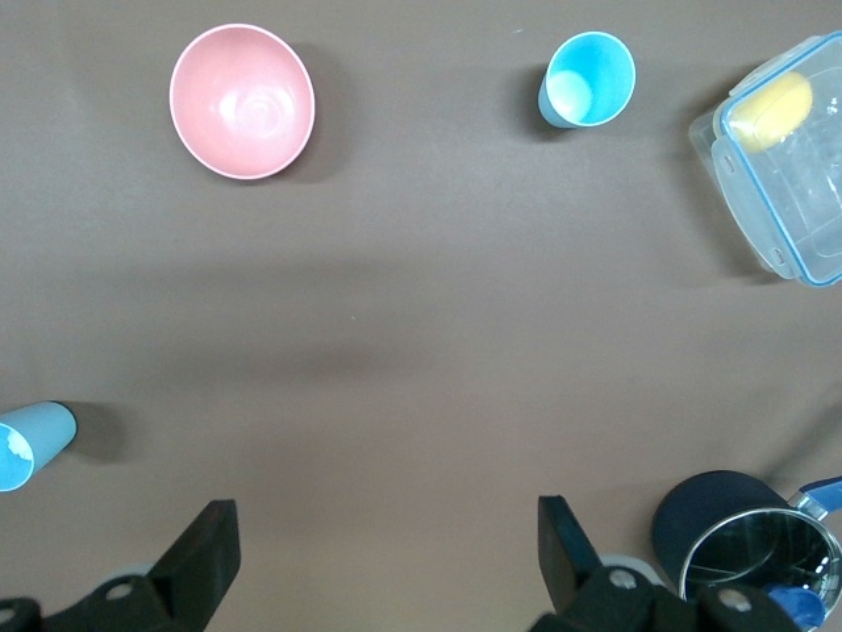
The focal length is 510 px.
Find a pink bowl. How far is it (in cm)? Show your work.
Position in the image: (244, 102)
Edge pixels: (170, 101), (313, 101)
Apparent size = 313 - 170 = 143 px
Real size ≈ 13.1 cm
Depth = focal length · real size / apparent size = 510 · 13.1 / 143 = 46.7 cm
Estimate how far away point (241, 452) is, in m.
0.598
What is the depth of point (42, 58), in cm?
50.6
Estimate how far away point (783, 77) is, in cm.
44.4
